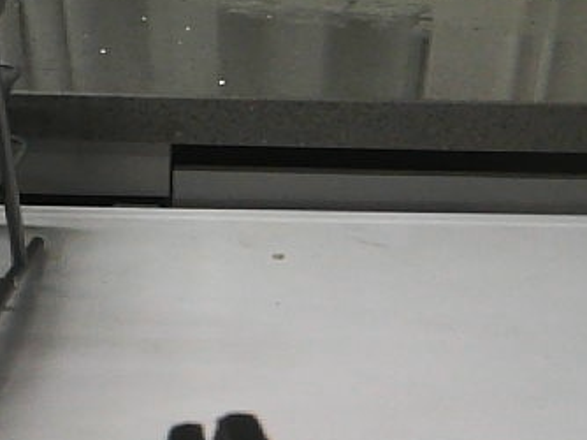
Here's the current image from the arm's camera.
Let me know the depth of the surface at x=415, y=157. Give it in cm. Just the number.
71.0

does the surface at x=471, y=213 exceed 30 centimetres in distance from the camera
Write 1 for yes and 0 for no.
1

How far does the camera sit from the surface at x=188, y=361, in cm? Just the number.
48.8

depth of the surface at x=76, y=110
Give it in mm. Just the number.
651

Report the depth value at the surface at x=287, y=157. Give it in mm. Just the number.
706

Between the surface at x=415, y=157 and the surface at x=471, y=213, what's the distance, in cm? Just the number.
6.6

